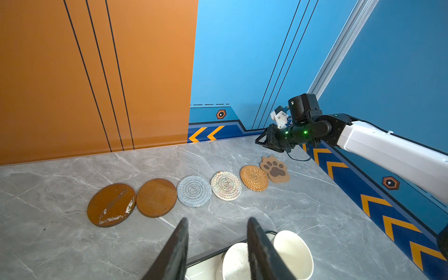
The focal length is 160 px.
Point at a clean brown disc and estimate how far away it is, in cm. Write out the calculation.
Position in the image: (157, 194)
Edges: (136, 198), (176, 198)
Size in pixels = 176 - 136 = 40 px
True size ≈ 10.8 cm
Distance = focal length × true size / size in pixels = 160 × 10.8 / 40 = 43.2 cm
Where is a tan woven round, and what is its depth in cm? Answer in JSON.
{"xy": [254, 177], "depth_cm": 57.7}
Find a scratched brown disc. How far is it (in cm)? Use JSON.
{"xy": [111, 206], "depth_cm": 40.6}
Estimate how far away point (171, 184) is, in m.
0.486
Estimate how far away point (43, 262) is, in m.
0.318
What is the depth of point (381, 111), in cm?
55.6
